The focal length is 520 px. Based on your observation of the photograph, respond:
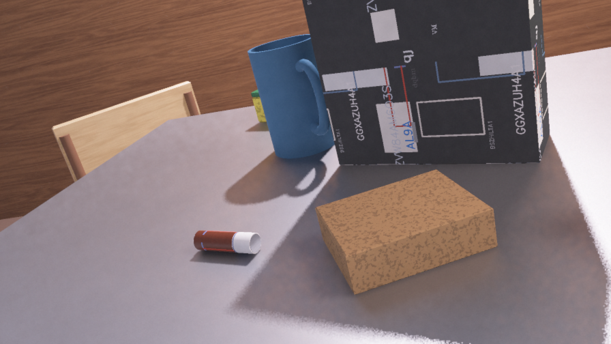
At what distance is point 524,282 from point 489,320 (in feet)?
0.11

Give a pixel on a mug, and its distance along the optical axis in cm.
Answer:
(292,96), 49.5 cm

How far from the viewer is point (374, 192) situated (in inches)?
13.57

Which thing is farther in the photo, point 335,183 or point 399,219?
point 335,183

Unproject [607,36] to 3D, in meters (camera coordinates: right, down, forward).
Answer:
(1.443, -0.646, 2.496)

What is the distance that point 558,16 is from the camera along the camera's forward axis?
8.192ft

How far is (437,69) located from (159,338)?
0.875ft

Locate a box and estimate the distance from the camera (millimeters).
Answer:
(404, 229), 291 millimeters

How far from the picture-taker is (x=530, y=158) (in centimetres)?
38.6

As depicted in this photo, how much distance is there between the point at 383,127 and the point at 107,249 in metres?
0.25

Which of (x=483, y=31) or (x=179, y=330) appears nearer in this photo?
(x=179, y=330)

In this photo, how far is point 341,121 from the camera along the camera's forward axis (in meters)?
0.45

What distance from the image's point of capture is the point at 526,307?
0.817 feet

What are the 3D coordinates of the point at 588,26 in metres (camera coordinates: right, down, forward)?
(1.350, -0.693, 2.492)

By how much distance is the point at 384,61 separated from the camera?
409 millimetres

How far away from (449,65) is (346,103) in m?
0.09

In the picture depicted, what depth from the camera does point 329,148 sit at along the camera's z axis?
0.52m

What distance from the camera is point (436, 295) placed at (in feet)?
0.90

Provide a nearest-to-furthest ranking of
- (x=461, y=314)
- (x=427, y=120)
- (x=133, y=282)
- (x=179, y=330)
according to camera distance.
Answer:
(x=461, y=314) → (x=179, y=330) → (x=133, y=282) → (x=427, y=120)

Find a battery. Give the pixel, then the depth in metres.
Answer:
(228, 241), 0.361 metres
